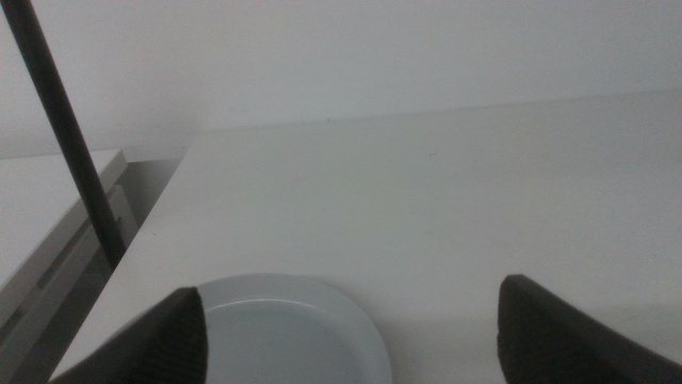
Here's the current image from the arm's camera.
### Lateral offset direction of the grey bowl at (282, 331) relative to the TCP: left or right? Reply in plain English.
Relative to my fingers, the grey bowl at (282, 331) is on my left.

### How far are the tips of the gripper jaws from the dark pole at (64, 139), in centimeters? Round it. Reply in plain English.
The gap from the gripper tips to the dark pole at (64, 139) is around 35 cm.

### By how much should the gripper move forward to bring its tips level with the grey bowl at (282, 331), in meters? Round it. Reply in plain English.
To be level with the grey bowl at (282, 331), the gripper must still advance 0.16 m.

